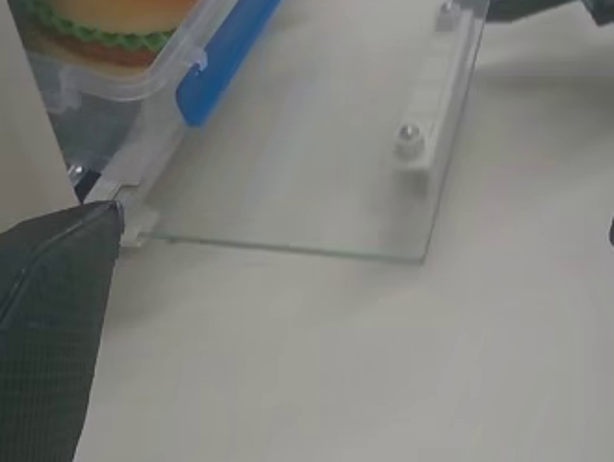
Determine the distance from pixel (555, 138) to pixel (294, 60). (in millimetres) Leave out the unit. 146
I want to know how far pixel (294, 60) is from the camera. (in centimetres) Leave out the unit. 40.3
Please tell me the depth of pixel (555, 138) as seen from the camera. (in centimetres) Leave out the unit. 35.9
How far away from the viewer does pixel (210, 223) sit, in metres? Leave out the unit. 0.334
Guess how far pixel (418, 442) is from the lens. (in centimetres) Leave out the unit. 26.9
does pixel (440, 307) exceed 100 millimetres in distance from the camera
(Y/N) Y
